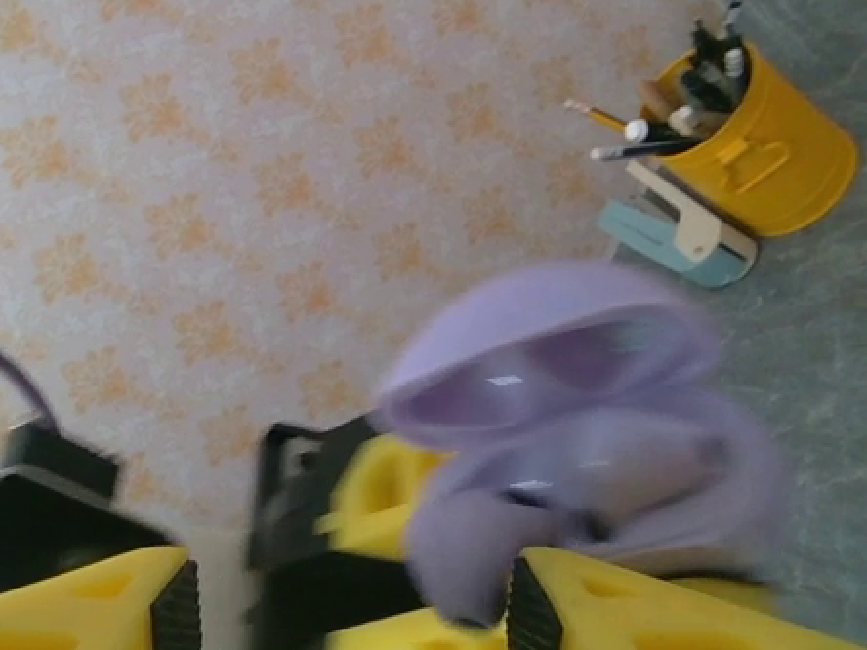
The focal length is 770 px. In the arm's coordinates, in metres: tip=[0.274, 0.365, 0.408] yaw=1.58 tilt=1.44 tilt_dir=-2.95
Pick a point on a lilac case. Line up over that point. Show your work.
Lilac case: pixel (559, 373)
Going straight down, the gripper lands at: (421, 606)
Offset right in the image ≈ 0.027 m
Offset up in the image ≈ 0.023 m
Image right, in the arm's axes = (cos(yaw), sin(yaw)) = (cos(1.58), sin(1.58)) = (-0.009, 1.000)
Image up, in the arm's axes = (-sin(yaw), cos(yaw)) = (-1.000, -0.009)
Move = offset right × image right + offset up × image up = 0.027 × (-0.009, 1.000) + 0.023 × (-1.000, -0.009) = (-0.023, 0.027) m
Target = tip + move = (0.274, 0.365) + (-0.023, 0.027) = (0.251, 0.392) m
Distance to move = √((-0.023)² + 0.027²) = 0.035 m
Lined up before moving (within 0.02 m)? 0.035 ≥ 0.02, so no
